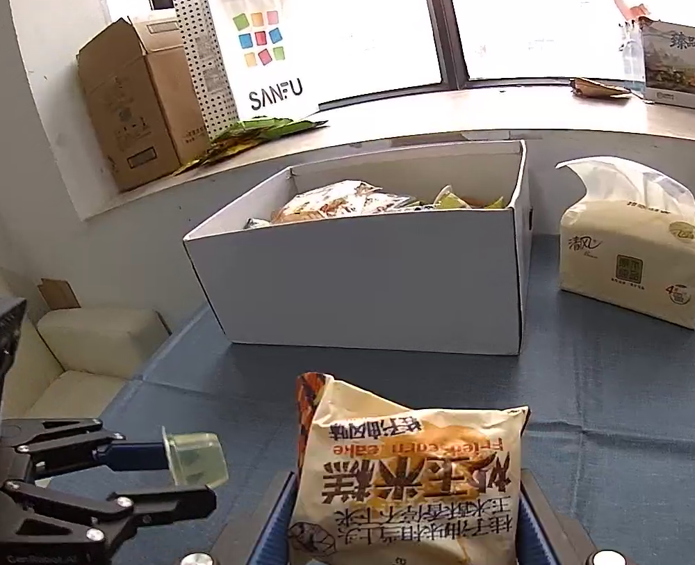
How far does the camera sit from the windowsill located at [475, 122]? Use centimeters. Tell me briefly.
Somewhere near 49.4 cm.
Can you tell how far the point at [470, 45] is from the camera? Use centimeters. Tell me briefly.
About 89.0 cm.
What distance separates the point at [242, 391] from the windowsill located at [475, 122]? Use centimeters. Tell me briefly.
About 40.8 cm apart.
